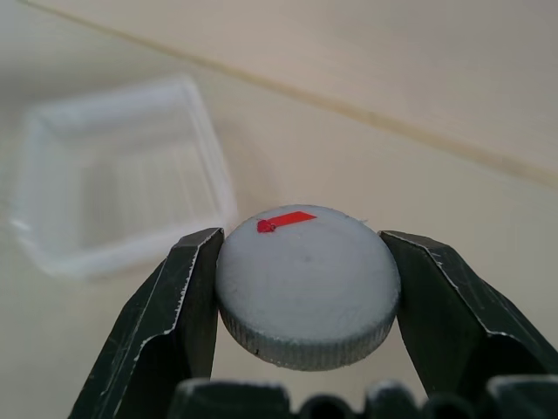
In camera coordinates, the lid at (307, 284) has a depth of 8.2 centimetres.
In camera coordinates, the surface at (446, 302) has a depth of 6.6 centimetres.
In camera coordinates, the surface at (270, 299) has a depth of 7.9 centimetres.
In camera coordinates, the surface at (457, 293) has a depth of 6.4 centimetres.
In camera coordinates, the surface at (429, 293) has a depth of 7.3 centimetres.
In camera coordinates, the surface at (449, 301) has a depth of 6.6 centimetres.
